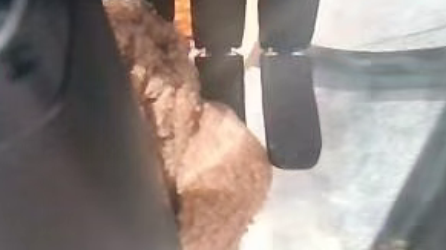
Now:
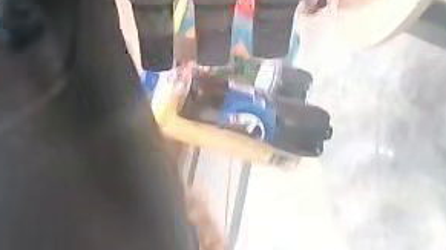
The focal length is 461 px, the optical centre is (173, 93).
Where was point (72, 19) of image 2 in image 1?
on the gripper
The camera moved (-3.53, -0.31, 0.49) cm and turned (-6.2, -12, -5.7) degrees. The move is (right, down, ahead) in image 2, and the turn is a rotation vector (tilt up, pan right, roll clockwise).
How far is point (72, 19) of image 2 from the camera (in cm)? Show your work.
Same point in image 1: it moves with the camera, so can't triangulate
Depth ~ 6.0 cm
